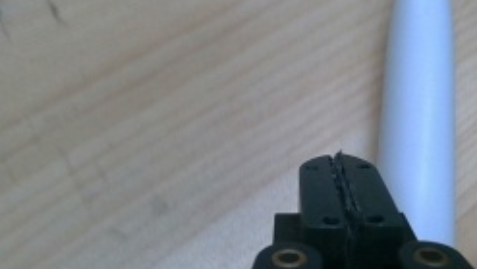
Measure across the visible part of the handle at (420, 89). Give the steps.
Real size: about 2.3 cm
Edge pixels: (385, 89), (452, 89)
Apparent size = 452 - 385 = 67 px
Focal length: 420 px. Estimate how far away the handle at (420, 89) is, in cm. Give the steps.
Distance = focal length * real size / apparent size = 420 * 2.3 / 67 = 14.4 cm
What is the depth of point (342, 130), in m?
0.16
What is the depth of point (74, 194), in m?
0.14
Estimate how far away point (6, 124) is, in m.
0.15
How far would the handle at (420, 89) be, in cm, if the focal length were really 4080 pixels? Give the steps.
Distance = focal length * real size / apparent size = 4080 * 2.3 / 67 = 140.1 cm
